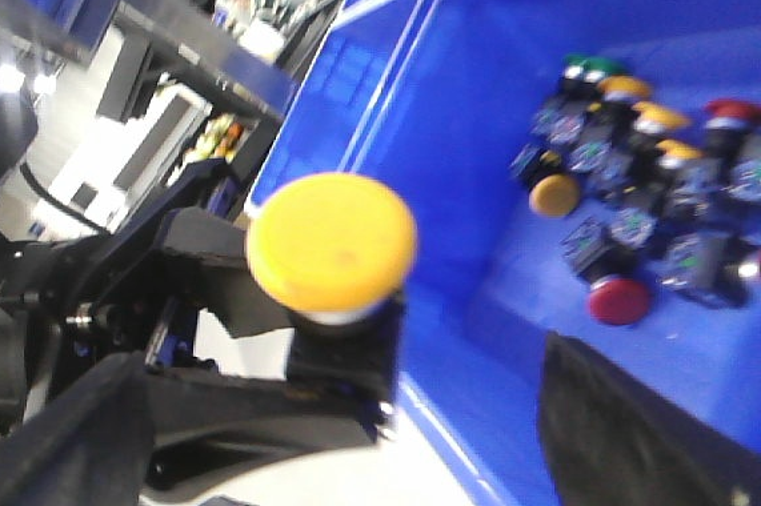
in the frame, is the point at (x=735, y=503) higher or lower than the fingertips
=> Lower
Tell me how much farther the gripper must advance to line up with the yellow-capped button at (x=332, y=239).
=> About 37 mm
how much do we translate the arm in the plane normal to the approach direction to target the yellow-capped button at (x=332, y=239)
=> 3 mm left, 14 mm up
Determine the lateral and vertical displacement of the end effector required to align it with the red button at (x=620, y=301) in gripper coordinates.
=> 183 mm right, 133 mm down
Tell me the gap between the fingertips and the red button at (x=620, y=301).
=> About 363 mm
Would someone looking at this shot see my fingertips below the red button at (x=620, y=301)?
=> Yes
